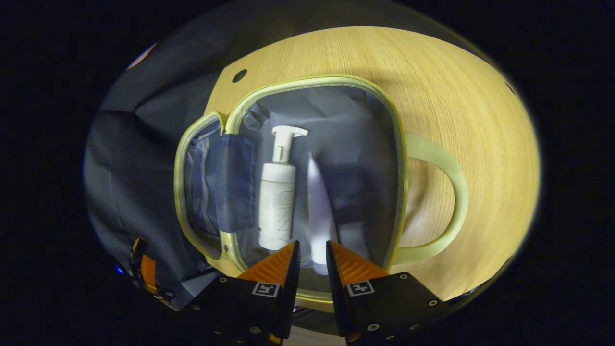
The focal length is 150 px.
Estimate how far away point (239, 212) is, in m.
0.202
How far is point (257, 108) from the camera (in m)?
0.196
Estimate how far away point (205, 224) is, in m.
0.284
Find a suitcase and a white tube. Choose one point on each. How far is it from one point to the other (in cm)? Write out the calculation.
Suitcase: pixel (336, 84), depth ≈ 14.4 cm
White tube: pixel (318, 211), depth ≈ 16.8 cm
Gap in the image plane ≈ 16.5 cm
Depth gap = 16.8 - 14.4 = 2.4 cm
Distance = sqrt(gap in the image plane^2 + depth gap^2) = sqrt(16.5^2 + 2.4^2) = 16.7 cm
